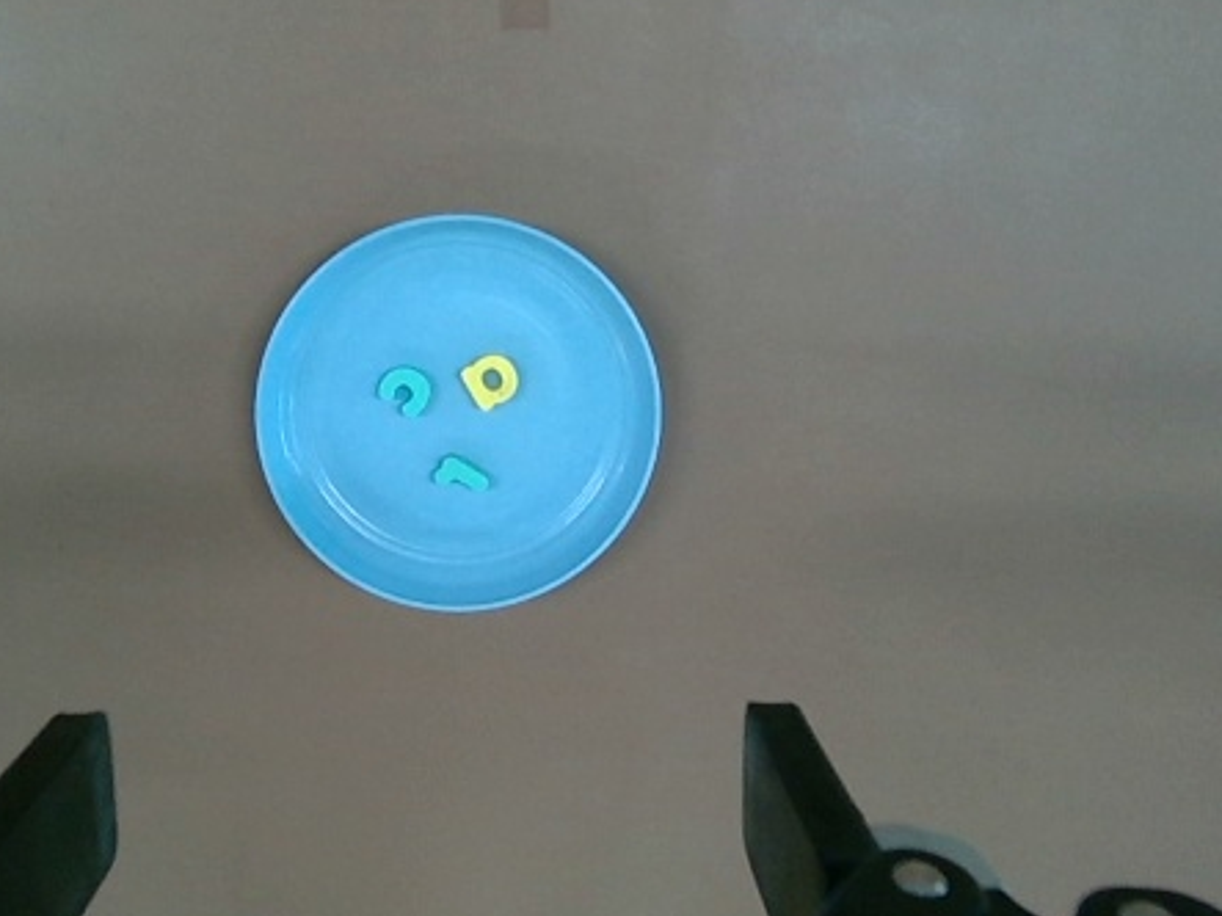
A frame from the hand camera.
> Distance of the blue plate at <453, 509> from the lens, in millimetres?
547
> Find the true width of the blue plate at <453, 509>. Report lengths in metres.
0.199
